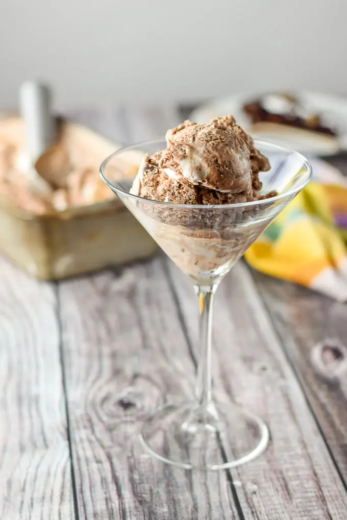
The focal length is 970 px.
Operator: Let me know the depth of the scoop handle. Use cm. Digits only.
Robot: 82
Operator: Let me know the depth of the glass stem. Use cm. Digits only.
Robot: 57
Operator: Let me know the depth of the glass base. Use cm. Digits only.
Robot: 58
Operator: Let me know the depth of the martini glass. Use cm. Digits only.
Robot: 53
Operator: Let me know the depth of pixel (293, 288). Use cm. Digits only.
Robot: 73
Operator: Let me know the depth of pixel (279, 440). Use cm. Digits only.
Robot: 57
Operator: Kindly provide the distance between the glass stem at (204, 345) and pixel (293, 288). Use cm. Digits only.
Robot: 18
